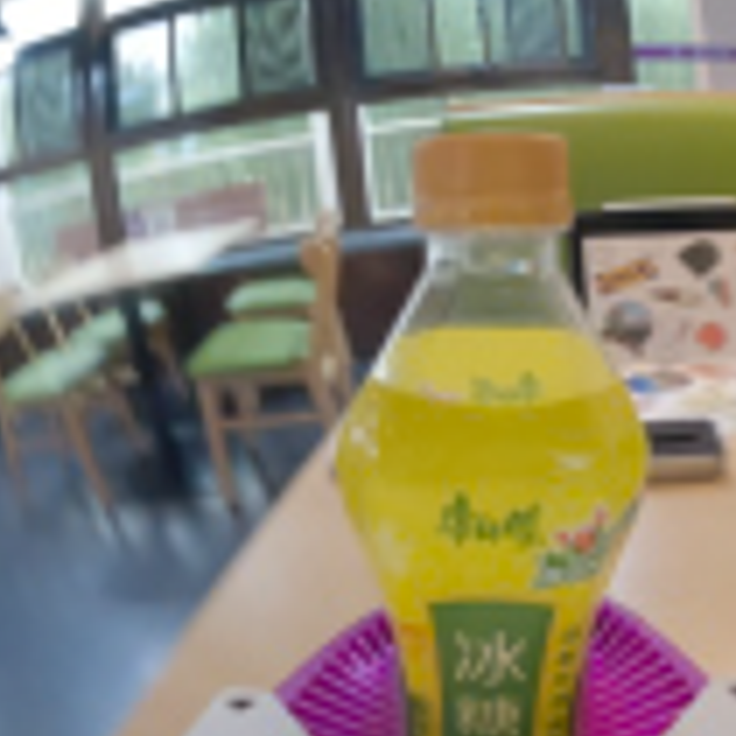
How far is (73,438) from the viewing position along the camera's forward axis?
1.91m

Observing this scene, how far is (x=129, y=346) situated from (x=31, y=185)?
1779 millimetres

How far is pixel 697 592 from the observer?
0.27 metres

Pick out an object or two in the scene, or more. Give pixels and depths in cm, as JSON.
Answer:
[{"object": "printed menu card", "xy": [690, 290], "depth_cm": 56.6}]

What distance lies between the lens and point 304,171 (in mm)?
3078

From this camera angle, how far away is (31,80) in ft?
9.20

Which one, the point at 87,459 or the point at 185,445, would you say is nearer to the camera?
the point at 87,459

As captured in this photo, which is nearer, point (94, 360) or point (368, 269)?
point (94, 360)

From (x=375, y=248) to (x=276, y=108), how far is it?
949mm

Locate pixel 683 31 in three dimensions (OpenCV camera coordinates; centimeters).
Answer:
(155.5, -178.6, 253.2)

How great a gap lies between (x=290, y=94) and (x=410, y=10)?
73.9 centimetres

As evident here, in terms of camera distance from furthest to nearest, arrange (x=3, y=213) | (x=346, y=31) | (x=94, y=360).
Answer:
(x=3, y=213), (x=346, y=31), (x=94, y=360)

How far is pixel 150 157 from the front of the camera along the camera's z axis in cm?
309.6

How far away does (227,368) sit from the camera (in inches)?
72.40

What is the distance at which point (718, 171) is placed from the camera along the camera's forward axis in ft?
3.30

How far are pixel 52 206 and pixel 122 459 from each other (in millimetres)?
1587

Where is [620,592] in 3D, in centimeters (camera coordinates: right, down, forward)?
(12.9, 12.1, 29.0)

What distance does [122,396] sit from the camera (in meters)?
2.22
